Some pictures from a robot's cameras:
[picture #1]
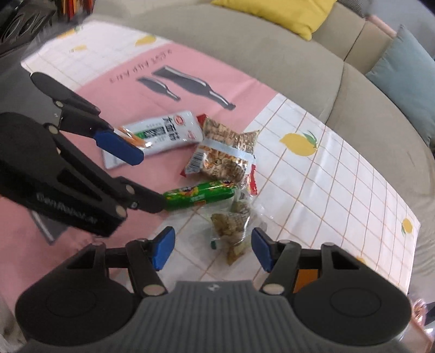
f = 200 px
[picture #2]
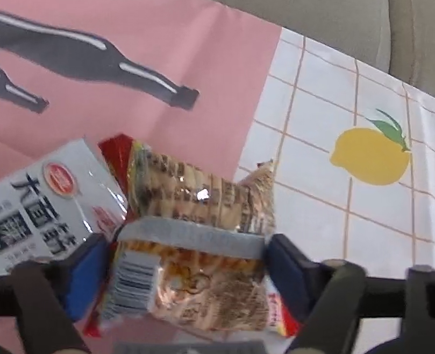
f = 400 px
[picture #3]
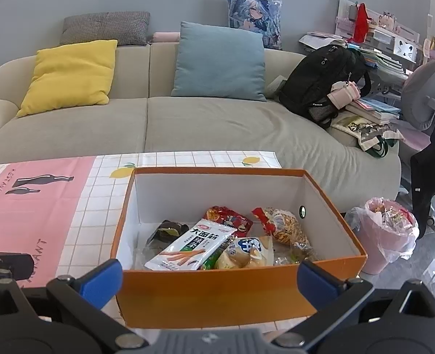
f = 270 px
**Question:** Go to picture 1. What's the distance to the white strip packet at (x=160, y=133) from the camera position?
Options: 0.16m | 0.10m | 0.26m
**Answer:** 0.26m

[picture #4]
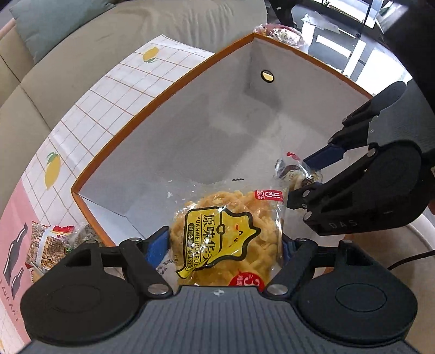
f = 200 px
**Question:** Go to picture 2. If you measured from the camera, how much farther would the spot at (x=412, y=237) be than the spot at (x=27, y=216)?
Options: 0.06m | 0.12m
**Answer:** 0.06m

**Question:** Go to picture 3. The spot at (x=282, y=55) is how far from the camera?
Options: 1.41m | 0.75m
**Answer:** 1.41m

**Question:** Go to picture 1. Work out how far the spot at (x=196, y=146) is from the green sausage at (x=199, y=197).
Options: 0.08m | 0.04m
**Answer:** 0.08m

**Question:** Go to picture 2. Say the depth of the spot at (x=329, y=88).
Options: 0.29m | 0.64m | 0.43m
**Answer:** 0.29m

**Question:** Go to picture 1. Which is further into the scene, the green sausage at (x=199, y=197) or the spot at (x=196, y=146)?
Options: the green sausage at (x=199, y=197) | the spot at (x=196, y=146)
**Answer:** the spot at (x=196, y=146)

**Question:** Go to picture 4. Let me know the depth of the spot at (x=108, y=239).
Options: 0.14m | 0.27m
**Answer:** 0.14m

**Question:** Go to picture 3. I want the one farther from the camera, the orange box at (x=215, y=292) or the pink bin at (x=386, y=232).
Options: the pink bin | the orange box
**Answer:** the pink bin

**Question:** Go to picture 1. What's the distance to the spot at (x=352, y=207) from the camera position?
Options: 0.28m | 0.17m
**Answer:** 0.28m

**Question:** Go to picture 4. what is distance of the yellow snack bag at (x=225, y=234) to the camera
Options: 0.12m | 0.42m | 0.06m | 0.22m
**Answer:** 0.12m

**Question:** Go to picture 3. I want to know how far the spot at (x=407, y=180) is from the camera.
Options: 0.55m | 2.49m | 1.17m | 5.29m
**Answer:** 1.17m

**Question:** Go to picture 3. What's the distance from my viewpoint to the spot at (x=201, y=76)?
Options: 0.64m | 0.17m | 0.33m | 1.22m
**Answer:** 1.22m

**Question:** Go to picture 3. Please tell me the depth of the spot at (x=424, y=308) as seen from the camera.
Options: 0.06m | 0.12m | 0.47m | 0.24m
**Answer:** 0.06m

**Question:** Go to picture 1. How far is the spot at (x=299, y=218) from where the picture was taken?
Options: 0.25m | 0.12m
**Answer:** 0.25m

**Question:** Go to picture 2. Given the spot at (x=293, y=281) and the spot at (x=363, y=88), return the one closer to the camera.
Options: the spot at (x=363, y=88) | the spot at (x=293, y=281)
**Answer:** the spot at (x=293, y=281)

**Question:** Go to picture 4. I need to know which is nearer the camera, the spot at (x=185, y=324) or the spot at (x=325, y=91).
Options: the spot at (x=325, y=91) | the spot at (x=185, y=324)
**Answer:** the spot at (x=185, y=324)

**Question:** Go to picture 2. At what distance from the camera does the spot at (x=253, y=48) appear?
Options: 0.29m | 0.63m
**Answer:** 0.29m

